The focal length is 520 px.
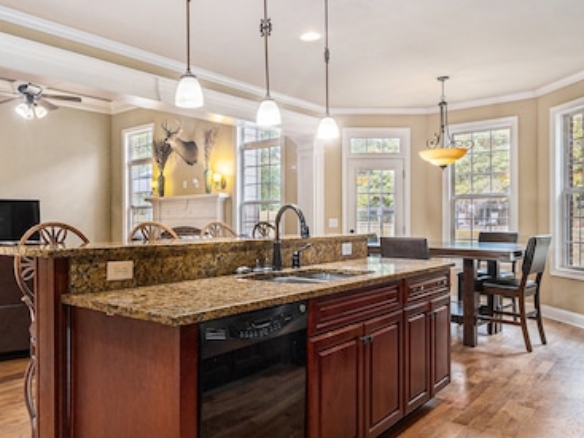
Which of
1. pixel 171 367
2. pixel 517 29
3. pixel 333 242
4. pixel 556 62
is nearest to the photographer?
pixel 171 367

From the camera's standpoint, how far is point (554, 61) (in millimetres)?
5561

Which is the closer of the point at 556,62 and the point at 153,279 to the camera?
the point at 153,279

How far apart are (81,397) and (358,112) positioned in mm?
6279

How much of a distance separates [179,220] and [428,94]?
412 centimetres

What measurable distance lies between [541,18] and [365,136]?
3.26 meters

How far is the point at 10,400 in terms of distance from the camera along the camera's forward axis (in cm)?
315

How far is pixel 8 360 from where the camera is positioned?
4.11 metres

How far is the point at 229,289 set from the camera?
2125 mm

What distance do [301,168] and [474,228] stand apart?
8.04 feet

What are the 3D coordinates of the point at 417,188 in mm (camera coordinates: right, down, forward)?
(1726, -411, 7502)

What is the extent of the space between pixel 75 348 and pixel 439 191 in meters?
6.30

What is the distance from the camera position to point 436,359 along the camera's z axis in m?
3.29

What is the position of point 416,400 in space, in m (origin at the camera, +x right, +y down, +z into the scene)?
(0.70, 1.04, 3.01)

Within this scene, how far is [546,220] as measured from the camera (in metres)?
6.49

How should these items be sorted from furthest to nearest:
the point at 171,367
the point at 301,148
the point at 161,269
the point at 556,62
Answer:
the point at 301,148, the point at 556,62, the point at 161,269, the point at 171,367

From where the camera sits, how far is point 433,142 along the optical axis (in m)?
7.36

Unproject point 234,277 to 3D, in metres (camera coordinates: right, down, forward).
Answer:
(-0.29, 0.29, 2.51)

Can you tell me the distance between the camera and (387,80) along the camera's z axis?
6.05 meters

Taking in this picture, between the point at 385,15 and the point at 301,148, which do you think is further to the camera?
the point at 301,148

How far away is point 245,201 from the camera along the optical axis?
7935 mm

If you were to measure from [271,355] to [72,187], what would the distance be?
8.06 m

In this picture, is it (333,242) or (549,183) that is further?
(549,183)
